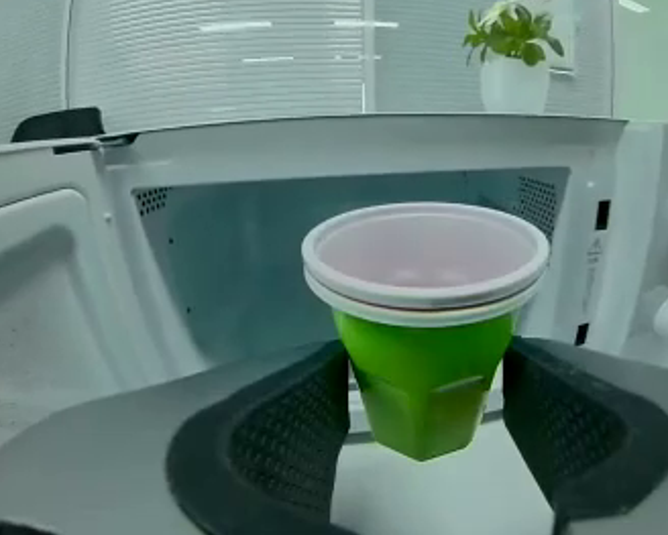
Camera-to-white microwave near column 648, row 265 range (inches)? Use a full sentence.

The white microwave near column 648, row 265 sits 5.7 inches from the camera.

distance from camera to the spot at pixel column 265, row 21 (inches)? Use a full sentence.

Measured from the camera, the spot at pixel column 265, row 21 is 32.4 inches away.

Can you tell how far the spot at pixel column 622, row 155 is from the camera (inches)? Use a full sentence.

As far as I can tell, the spot at pixel column 622, row 155 is 5.3 inches from the camera.

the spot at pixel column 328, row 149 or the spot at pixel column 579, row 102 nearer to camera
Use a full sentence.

Comparing the spot at pixel column 328, row 149 and the spot at pixel column 579, row 102, the smaller distance from the camera belongs to the spot at pixel column 328, row 149.

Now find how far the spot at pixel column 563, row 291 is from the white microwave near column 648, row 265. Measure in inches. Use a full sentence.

The direct distance between the white microwave near column 648, row 265 and the spot at pixel column 563, row 291 works out to 2.6 inches.

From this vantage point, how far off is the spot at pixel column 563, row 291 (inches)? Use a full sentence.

Relative to the camera, the spot at pixel column 563, row 291 sits at a depth of 7.7 inches.

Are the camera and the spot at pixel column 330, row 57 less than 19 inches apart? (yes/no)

No.

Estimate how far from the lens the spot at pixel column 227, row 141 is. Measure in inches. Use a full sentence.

Along the camera's viewing axis, the spot at pixel column 227, row 141 is 6.4 inches out.

